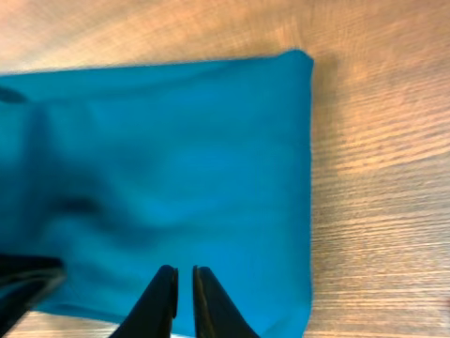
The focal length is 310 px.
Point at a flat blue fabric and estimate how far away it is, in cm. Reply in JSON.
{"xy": [170, 160], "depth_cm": 21.6}
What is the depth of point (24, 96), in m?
0.261
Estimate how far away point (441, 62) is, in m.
0.164
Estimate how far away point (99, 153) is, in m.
0.236
